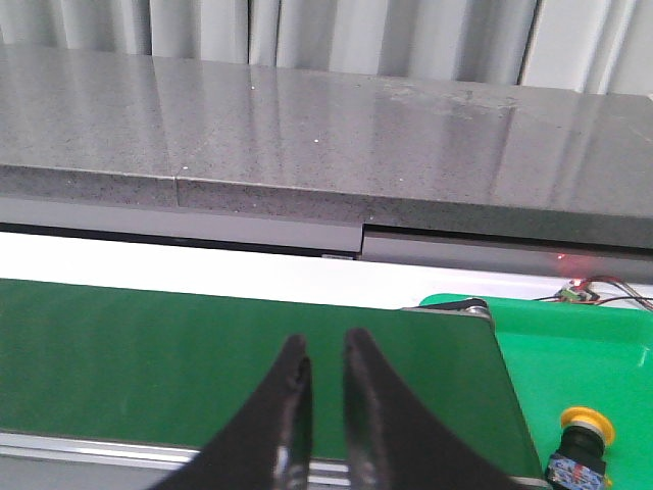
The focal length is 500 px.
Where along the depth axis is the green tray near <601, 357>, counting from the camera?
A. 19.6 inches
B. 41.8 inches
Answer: A
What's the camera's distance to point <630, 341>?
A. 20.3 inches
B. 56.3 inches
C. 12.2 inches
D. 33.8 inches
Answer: A
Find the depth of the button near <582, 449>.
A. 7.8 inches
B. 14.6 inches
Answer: B
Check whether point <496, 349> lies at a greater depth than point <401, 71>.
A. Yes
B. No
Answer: B
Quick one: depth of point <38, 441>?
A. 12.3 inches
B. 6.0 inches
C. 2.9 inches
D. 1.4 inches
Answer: A
